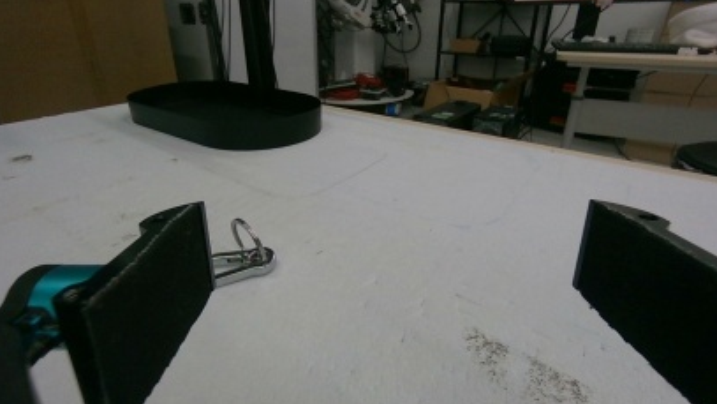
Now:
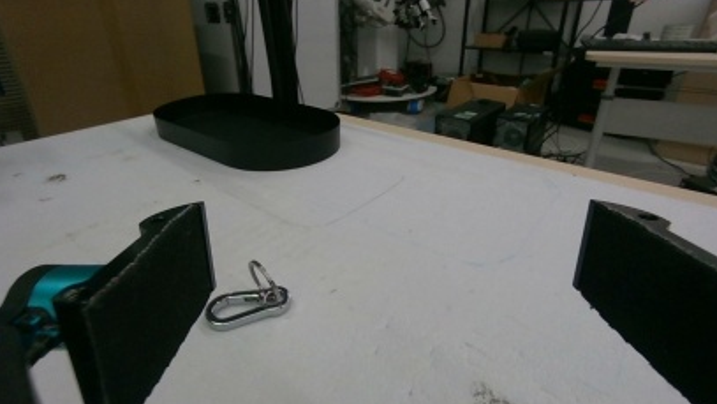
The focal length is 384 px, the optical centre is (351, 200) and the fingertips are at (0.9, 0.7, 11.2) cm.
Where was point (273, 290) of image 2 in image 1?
[258, 250]
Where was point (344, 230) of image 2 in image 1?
[328, 199]
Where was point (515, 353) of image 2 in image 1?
[505, 302]
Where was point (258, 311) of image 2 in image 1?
[240, 270]
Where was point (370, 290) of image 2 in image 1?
[358, 250]
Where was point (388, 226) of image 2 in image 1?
[373, 195]
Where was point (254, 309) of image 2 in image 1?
[237, 268]
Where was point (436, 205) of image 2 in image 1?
[420, 177]
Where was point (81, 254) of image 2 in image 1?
[50, 225]
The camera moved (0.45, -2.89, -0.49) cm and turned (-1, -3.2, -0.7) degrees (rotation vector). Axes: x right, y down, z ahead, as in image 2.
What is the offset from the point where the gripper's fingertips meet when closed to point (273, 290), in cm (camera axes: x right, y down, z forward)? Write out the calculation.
In image 1: (258, 250)
Lens distortion: small
With the camera's turn undone = (258, 250) rotated by (1, 3.2, 0.7) degrees = (280, 242)
Shift in y = 242 − 290 = -48 px
Pixels from centre = 242 − 200 = 42 px
Depth = (focal length × move down − pixels from centre × move ahead) ÷ shift = (384 × (-2.89) − 42 × (-0.49)) ÷ (-48) = (-1109.76 − (-20.58)) ÷ (-48) = -1089.18 ÷ (-48) = 22.7 cm
Right of the camera = (x − centre x) × depth ÷ focal length = (273 − 351) × 22.7 ÷ 384 = -4.6 cm
Down from the camera = (y − centre y) × depth ÷ focal length = (290 − 200) × 22.7 ÷ 384 = 5.3 cm
From the fingertips = (right, down, depth) − fingertips = (-4.6, 5.3, 22.7) − (0.9, 0.7, 11.2) = (-5.5, 4.6, 11.5) cm
Would the fingertips close on that exact spot? no
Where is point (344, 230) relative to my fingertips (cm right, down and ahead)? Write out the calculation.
In image 1: (328, 199)
Lens distortion: small
With the camera's turn undone = (328, 199) rotated by (1, 3.2, 0.7) degrees = (350, 192)
Shift in y = 192 − 230 = -38 px
Pixels from centre = 192 − 200 = -8 px
Depth = (focal length × move down − pixels from centre × move ahead) ÷ shift = (384 × (-2.89) − (-8) × (-0.49)) ÷ (-38) = (-1109.76 − 3.92) ÷ (-38) = -1113.68 ÷ (-38) = 29.3 cm
Right of the camera = (x − centre x) × depth ÷ focal length = (344 − 351) × 29.3 ÷ 384 = -0.5 cm
Down from the camera = (y − centre y) × depth ÷ focal length = (230 − 200) × 29.3 ÷ 384 = 2.3 cm
From the fingertips = (right, down, depth) − fingertips = (-0.5, 2.3, 29.3) − (0.9, 0.7, 11.2) = (-1.4, 1.6, 18.1) cm
Would the fingertips close on that exact spot? no
